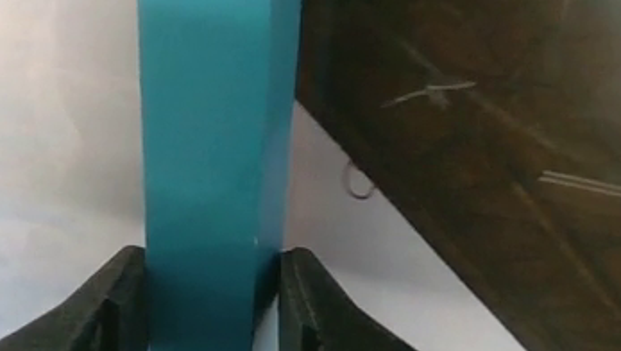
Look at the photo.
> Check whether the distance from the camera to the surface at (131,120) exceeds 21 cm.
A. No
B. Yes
A. No
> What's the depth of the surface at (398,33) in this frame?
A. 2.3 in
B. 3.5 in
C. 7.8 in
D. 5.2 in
D. 5.2 in
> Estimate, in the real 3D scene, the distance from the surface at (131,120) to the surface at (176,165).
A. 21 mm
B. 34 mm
B. 34 mm
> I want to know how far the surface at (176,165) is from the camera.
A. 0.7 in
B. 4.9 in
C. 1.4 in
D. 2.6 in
B. 4.9 in
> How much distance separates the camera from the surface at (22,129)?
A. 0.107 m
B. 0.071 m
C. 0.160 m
C. 0.160 m
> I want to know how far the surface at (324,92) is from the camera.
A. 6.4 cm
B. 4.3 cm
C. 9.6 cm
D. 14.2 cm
D. 14.2 cm
